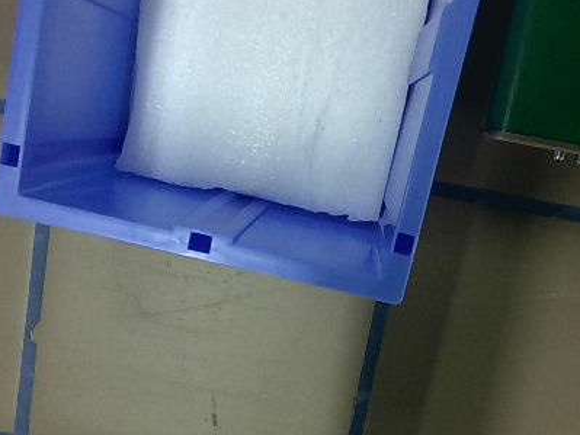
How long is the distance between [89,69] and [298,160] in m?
0.128

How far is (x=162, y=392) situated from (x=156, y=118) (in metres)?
0.196

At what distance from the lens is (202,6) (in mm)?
409

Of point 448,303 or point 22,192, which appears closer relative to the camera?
point 22,192

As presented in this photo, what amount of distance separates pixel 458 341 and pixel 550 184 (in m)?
0.124

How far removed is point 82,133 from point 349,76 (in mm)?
156

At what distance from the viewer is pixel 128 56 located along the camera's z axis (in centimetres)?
42.0

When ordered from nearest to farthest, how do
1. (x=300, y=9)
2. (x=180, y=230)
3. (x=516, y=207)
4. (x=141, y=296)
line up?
(x=180, y=230)
(x=300, y=9)
(x=516, y=207)
(x=141, y=296)

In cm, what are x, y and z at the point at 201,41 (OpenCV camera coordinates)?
(-5.2, -10.4, 41.2)

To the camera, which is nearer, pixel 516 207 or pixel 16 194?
pixel 16 194

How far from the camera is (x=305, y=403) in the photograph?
0.478m

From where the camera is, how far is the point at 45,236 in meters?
0.476

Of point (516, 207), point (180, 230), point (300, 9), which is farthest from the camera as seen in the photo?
point (516, 207)

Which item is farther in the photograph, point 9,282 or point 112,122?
point 9,282

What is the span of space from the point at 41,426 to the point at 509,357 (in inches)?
13.44

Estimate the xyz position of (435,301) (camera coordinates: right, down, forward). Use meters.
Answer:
(0.100, 0.058, 0.458)

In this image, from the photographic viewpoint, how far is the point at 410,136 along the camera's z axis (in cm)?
35.7

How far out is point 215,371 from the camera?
1.574 feet

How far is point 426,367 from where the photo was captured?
466 millimetres

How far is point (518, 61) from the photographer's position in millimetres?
357

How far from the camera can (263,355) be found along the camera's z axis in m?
0.475

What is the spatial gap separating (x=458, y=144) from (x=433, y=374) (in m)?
0.161

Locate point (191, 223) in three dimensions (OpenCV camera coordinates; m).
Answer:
(-0.048, 0.003, 0.336)
